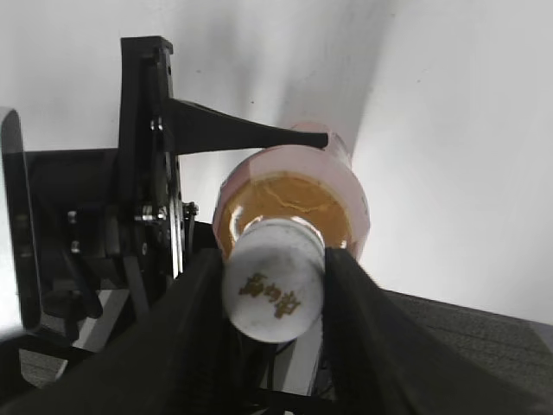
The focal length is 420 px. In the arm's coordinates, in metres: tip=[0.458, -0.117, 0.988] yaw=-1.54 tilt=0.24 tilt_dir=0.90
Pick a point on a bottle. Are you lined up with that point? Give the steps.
Bottle: pixel (292, 202)
Where the gripper would land: (274, 280)
Error right in the picture: about 0.000 m
Error up in the picture: about 0.013 m
Picture right, in the arm's axes = (cos(yaw), sin(yaw)) = (cos(-1.54), sin(-1.54)) = (0.031, -1.000)
Picture up, in the arm's axes = (-sin(yaw), cos(yaw)) = (1.000, 0.031)
Move = error right * picture right + error up * picture up = 0.000 * (0.031, -1.000) + 0.013 * (1.000, 0.031) = (0.013, 0.000) m
Goal = tip + move = (0.458, -0.117) + (0.013, 0.000) = (0.471, -0.117) m
Distance to move = sqrt(0.013^2 + 0.000^2) = 0.013 m
Lined up (within 0.02 m)? 0.013 < 0.02, so yes
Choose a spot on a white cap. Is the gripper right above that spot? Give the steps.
White cap: pixel (275, 265)
Where the gripper would land: (274, 280)
Error right in the picture: about 0.001 m
Error up in the picture: about 0.008 m
Picture right, in the arm's axes = (cos(yaw), sin(yaw)) = (cos(-1.54), sin(-1.54)) = (0.031, -1.000)
Picture up, in the arm's axes = (-sin(yaw), cos(yaw)) = (1.000, 0.031)
Move = error right * picture right + error up * picture up = 0.001 * (0.031, -1.000) + 0.008 * (1.000, 0.031) = (0.008, -0.001) m
Goal = tip + move = (0.458, -0.117) + (0.008, -0.001) = (0.466, -0.118) m
Distance to move = sqrt(0.008^2 + (-0.001)^2) = 0.008 m
Lined up (within 0.02 m)? 0.008 < 0.02, so yes
